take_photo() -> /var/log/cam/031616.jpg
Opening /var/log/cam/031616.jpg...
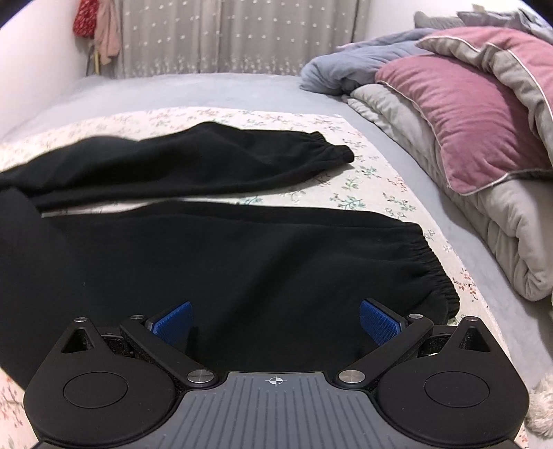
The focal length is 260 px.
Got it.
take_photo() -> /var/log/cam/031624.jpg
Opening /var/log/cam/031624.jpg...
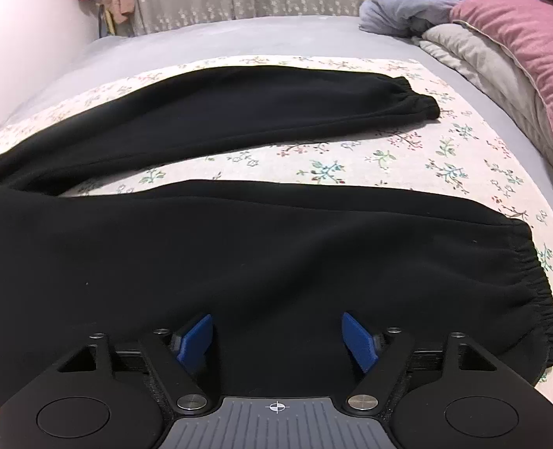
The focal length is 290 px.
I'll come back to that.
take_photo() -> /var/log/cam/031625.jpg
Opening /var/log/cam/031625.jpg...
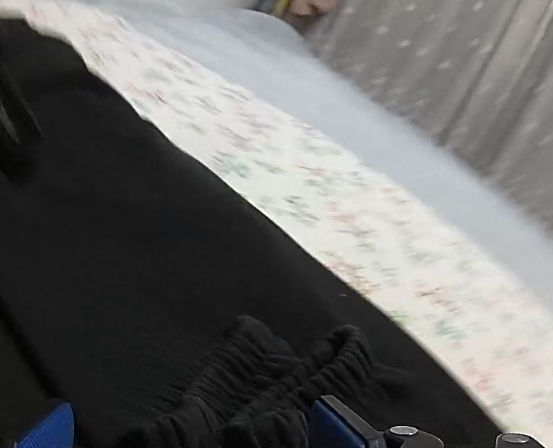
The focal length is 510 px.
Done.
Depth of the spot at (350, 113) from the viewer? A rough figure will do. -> Approximately 100 centimeters.
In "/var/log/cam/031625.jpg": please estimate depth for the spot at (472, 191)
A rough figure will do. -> Approximately 105 centimeters.
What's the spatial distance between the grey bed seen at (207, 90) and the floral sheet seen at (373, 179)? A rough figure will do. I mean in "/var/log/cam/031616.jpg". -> Approximately 64 centimeters.
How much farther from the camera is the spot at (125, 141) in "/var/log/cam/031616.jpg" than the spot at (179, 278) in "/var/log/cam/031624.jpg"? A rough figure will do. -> 13 centimeters.
